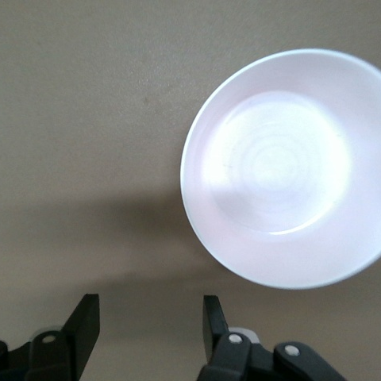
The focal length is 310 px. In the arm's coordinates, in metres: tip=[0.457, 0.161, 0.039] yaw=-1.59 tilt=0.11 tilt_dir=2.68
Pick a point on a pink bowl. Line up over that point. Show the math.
Pink bowl: at (301, 167)
Where the gripper would land: (157, 274)
Offset right in the image ≈ 0.090 m
Offset up in the image ≈ 0.071 m
Image right, in the arm's axes = (cos(yaw), sin(yaw)) = (cos(-1.59), sin(-1.59)) = (-0.019, -1.000)
Image up, in the arm's axes = (-sin(yaw), cos(yaw)) = (1.000, -0.019)
Move = offset right * image right + offset up * image up = 0.090 * (-0.019, -1.000) + 0.071 * (1.000, -0.019) = (0.069, -0.091) m
Goal = tip + move = (0.457, 0.161) + (0.069, -0.091) = (0.526, 0.070) m
Distance to move = sqrt(0.069^2 + (-0.091)^2) = 0.114 m
Lined up before moving (within 0.02 m)? 0.114 >= 0.02, so no
